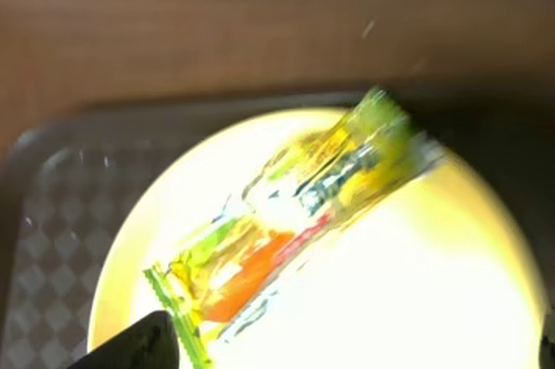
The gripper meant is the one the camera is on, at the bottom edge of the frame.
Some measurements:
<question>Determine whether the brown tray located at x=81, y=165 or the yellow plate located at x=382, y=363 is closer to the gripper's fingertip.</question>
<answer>The yellow plate</answer>
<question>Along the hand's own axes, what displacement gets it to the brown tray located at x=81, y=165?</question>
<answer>13.9 cm left, 3.5 cm down, 16.5 cm forward</answer>
